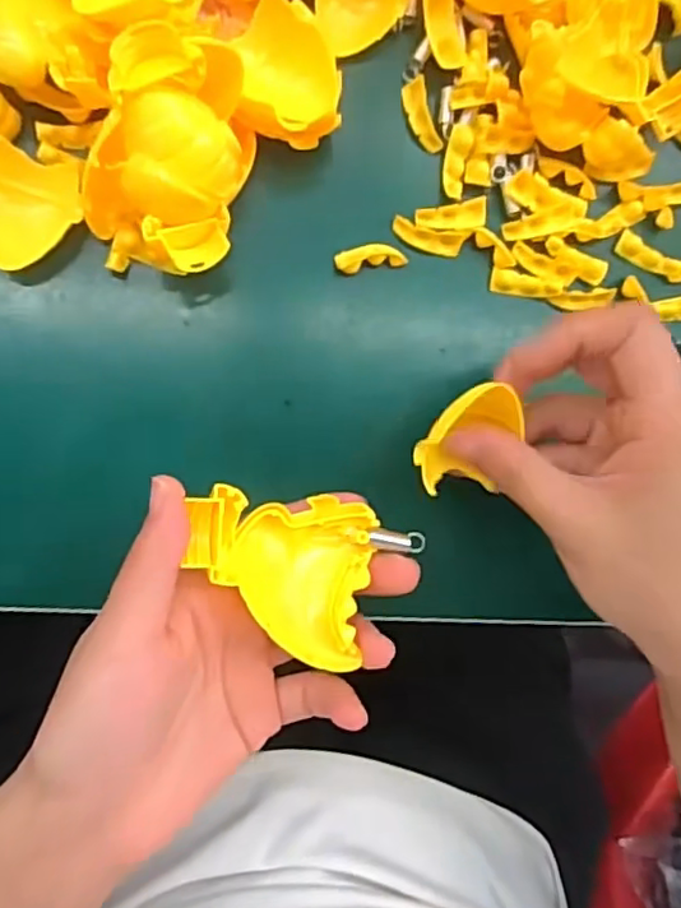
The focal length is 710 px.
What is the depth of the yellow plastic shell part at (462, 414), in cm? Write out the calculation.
Opposite edges: (488, 381), (489, 492)
True size ≈ 3.9 cm
Size in pixels = √((489 − 488)² + (492 − 381)²) = 111 px
Depth = focal length × true size / size in pixels = 710 × 3.9 / 111 = 24.9 cm
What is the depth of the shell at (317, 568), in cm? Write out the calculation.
Opposite edges: (185, 500), (365, 590)
True size ≈ 7.0 cm
Size in pixels = √((365 − 185)² + (590 − 500)²) = 201 px
Depth = focal length × true size / size in pixels = 710 × 7.0 / 201 = 24.7 cm
